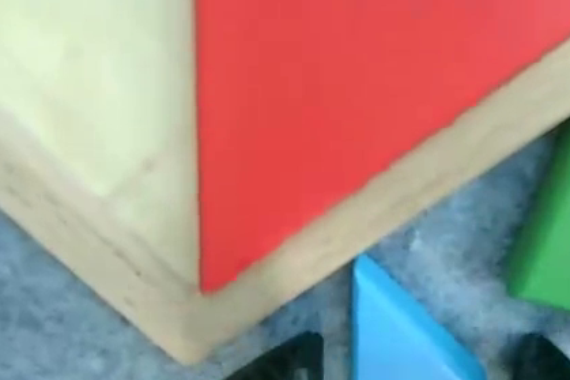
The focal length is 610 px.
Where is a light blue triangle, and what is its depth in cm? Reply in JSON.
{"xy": [416, 376], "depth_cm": 10.8}
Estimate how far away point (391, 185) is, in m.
0.089
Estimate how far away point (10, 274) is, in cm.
11.2
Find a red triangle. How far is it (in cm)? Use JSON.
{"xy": [355, 26], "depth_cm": 7.8}
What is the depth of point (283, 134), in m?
0.085
